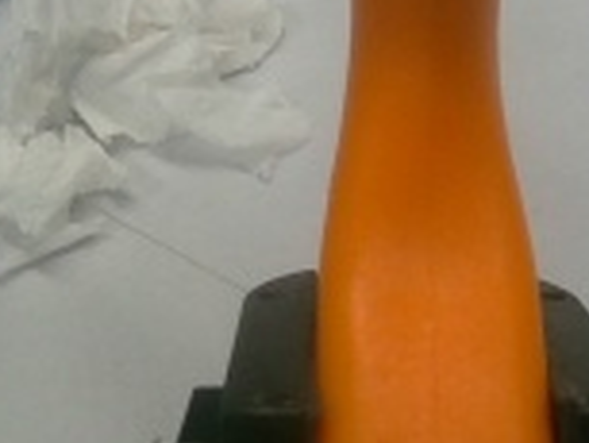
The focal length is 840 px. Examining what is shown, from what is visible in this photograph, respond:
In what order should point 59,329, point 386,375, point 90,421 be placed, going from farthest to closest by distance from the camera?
point 59,329
point 90,421
point 386,375

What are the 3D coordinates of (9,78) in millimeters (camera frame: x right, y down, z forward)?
(-94, -47, 288)

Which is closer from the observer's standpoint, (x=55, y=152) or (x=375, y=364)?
(x=375, y=364)

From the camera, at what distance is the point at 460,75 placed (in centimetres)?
9.7

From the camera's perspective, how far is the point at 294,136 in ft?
0.898

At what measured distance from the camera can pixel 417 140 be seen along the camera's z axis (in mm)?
94

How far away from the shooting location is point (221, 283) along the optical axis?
0.243 metres

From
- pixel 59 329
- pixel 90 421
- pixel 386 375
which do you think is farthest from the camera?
pixel 59 329

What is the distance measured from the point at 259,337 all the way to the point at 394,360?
16 millimetres

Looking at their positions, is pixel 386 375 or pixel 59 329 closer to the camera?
pixel 386 375

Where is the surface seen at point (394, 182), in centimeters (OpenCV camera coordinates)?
(1.1, -0.4, 9.1)

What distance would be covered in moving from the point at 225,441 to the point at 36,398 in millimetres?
176

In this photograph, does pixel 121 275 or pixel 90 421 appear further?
pixel 121 275

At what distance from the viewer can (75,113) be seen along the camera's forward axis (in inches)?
11.64

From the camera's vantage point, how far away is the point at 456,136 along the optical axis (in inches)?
3.69

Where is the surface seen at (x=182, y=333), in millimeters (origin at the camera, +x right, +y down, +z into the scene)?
(-31, 32, 236)

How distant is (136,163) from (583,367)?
225 millimetres

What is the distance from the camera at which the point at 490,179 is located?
3.59 inches

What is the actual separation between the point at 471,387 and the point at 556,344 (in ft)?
0.046

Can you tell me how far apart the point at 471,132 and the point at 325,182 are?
6.46 inches

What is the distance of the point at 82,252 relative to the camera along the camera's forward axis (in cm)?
26.7

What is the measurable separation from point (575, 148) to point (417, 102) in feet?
0.519

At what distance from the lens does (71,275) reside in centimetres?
26.2
